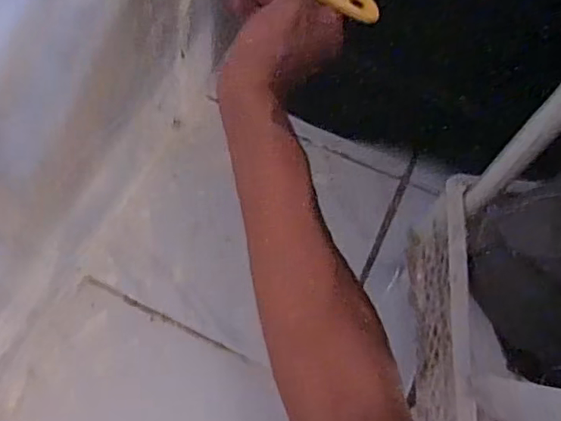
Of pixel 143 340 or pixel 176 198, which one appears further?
pixel 176 198

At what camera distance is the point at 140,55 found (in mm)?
578

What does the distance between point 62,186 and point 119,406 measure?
240 millimetres

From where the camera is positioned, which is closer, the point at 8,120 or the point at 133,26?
the point at 8,120

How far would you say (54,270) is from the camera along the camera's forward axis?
587mm

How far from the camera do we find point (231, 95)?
0.427 m

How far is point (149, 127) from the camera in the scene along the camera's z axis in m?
0.667

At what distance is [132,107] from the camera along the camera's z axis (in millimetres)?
612

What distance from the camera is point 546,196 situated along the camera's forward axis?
0.404 meters

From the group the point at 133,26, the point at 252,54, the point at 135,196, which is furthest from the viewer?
the point at 135,196

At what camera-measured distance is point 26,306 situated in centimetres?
56.4

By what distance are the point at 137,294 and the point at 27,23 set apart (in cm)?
32.4

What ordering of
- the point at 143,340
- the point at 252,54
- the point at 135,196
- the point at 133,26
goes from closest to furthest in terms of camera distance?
the point at 252,54 < the point at 133,26 < the point at 143,340 < the point at 135,196

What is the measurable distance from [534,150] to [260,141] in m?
0.186

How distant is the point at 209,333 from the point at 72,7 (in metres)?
0.353

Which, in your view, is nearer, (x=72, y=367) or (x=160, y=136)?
(x=72, y=367)

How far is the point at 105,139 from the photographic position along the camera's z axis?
58.0 cm

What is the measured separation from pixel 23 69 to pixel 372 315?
0.310m

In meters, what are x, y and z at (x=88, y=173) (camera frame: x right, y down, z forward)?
(-0.199, -0.037, 0.572)

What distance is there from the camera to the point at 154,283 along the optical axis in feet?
2.085

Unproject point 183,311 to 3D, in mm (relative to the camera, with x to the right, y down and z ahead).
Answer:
(-110, 113, 624)

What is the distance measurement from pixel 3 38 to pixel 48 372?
0.357m

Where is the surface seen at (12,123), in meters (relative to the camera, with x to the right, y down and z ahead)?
(-0.208, -0.067, 0.427)
